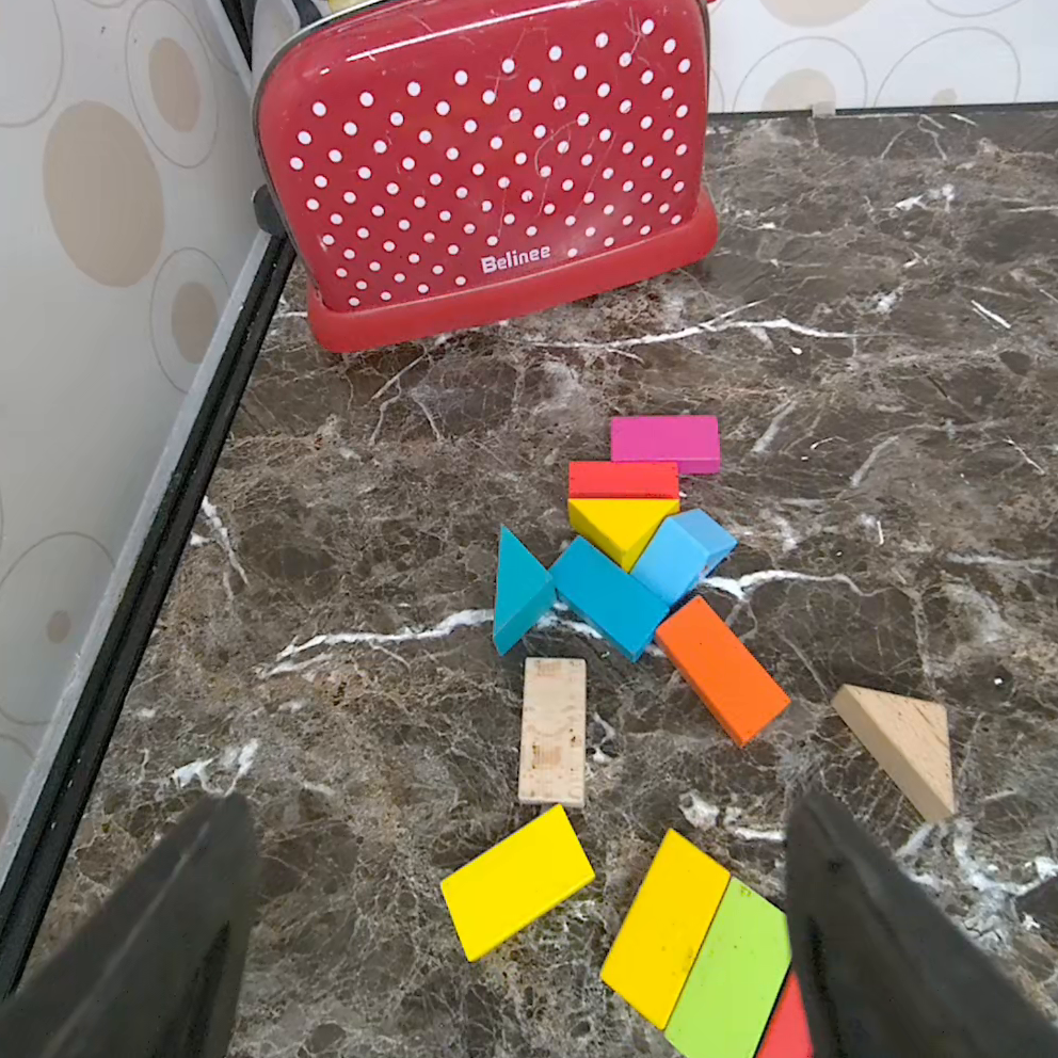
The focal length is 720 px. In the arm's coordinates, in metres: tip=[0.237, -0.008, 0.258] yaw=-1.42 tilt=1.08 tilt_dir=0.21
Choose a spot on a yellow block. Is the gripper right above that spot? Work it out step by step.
Yellow block: at (530, 871)
Where the gripper would land: (580, 922)
Gap right in the picture ≈ -0.020 m
Gap up in the picture ≈ 0.016 m
Picture right, in the arm's axes = (cos(yaw), sin(yaw)) = (cos(-1.42), sin(-1.42)) = (0.150, -0.989)
Picture up, in the arm's axes = (-sin(yaw), cos(yaw)) = (0.989, 0.150)
Move = gap right * picture right + gap up * picture up = -0.020 * (0.150, -0.989) + 0.016 * (0.989, 0.150) = (0.013, 0.022) m
Goal = tip + move = (0.237, -0.008) + (0.013, 0.022) = (0.250, 0.014) m
Distance to move = sqrt(0.013^2 + 0.022^2) = 0.026 m
Lined up (within 0.02 m)? 0.026 >= 0.02, so no
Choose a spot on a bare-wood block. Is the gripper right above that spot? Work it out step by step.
Bare-wood block: at (551, 707)
Where the gripper would land: (580, 922)
Gap right in the picture ≈ -0.008 m
Gap up in the picture ≈ 0.079 m
Picture right, in the arm's axes = (cos(yaw), sin(yaw)) = (cos(-1.42), sin(-1.42)) = (0.150, -0.989)
Picture up, in the arm's axes = (-sin(yaw), cos(yaw)) = (0.989, 0.150)
Move = gap right * picture right + gap up * picture up = -0.008 * (0.150, -0.989) + 0.079 * (0.989, 0.150) = (0.077, 0.020) m
Goal = tip + move = (0.237, -0.008) + (0.077, 0.020) = (0.314, 0.012) m
Distance to move = sqrt(0.077^2 + 0.020^2) = 0.080 m
Lined up (within 0.02 m)? 0.080 >= 0.02, so no
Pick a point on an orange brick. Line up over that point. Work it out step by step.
Orange brick: at (736, 689)
Where the gripper would land: (580, 922)
Gap right in the picture ≈ 0.077 m
Gap up in the picture ≈ 0.082 m
Picture right, in the arm's axes = (cos(yaw), sin(yaw)) = (cos(-1.42), sin(-1.42)) = (0.150, -0.989)
Picture up, in the arm's axes = (-sin(yaw), cos(yaw)) = (0.989, 0.150)
Move = gap right * picture right + gap up * picture up = 0.077 * (0.150, -0.989) + 0.082 * (0.989, 0.150) = (0.093, -0.064) m
Goal = tip + move = (0.237, -0.008) + (0.093, -0.064) = (0.330, -0.072) m
Distance to move = sqrt(0.093^2 + (-0.064)^2) = 0.113 m
Lined up before the move (within 0.02 m)? 0.113 >= 0.02, so no
